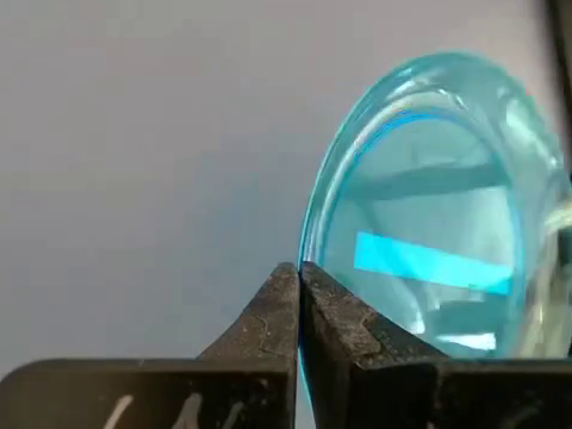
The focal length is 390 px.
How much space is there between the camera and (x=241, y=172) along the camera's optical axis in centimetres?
16.7

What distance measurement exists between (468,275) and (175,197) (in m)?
0.129

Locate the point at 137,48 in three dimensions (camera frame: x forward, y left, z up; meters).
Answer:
(0.137, 0.054, 0.061)

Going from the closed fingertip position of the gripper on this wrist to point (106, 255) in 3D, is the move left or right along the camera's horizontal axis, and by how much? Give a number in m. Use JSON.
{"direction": "left", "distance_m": 0.065}

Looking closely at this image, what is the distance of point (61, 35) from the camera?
12.1 cm

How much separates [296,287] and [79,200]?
0.082 m

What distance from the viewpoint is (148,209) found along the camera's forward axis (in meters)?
0.140

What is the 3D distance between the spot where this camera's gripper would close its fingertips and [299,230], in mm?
81

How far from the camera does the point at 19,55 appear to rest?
0.371 ft

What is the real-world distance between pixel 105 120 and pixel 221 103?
0.049m

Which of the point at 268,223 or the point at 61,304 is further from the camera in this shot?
the point at 268,223

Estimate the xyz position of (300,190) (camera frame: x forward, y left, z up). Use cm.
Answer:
(19.1, -0.7, 1.2)

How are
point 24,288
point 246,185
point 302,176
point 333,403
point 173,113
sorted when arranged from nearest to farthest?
point 333,403 → point 24,288 → point 173,113 → point 246,185 → point 302,176

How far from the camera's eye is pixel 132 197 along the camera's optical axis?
0.136 metres

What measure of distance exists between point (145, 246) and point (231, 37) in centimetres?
9.6

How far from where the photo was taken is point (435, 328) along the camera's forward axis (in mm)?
159

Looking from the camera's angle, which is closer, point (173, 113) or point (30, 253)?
point (30, 253)

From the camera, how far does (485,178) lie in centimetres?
17.8

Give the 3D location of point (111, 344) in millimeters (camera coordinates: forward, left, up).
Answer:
(130, 61, -46)

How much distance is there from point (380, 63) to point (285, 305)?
0.199 metres

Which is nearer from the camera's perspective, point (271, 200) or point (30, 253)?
point (30, 253)

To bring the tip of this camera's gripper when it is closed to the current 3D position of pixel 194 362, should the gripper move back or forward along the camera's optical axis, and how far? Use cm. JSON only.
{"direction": "back", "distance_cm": 7.4}

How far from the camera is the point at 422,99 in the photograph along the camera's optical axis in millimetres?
155

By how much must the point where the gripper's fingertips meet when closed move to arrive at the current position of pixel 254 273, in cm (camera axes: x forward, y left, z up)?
(6.1, 1.7, -0.6)

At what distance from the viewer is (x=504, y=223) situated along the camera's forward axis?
0.604ft

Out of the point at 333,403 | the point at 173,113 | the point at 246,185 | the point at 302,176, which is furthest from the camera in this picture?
the point at 302,176

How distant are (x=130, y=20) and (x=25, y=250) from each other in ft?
0.288
